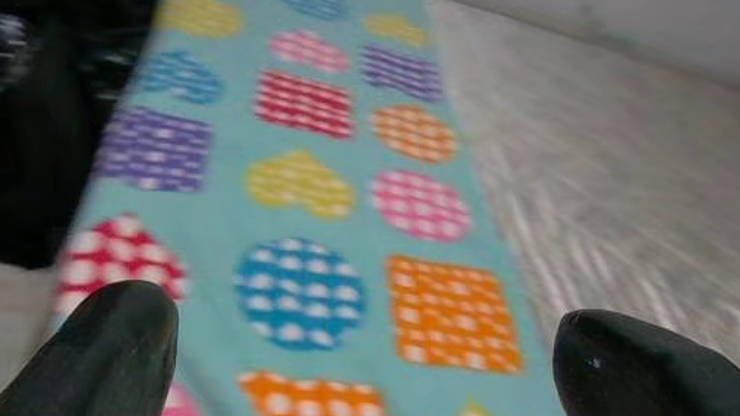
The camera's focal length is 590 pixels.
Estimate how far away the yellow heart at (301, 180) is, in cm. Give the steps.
Physical size ≈ 12.3 cm
Endpoints: (249, 169), (353, 192)
Apparent size = √((353 − 249)² + (192 − 169)²) = 107 px
Depth = focal length × physical size ÷ apparent size = 590 × 12.3 ÷ 107 = 67.8 cm
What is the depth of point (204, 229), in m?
0.578
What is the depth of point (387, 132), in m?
0.797
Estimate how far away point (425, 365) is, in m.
0.541
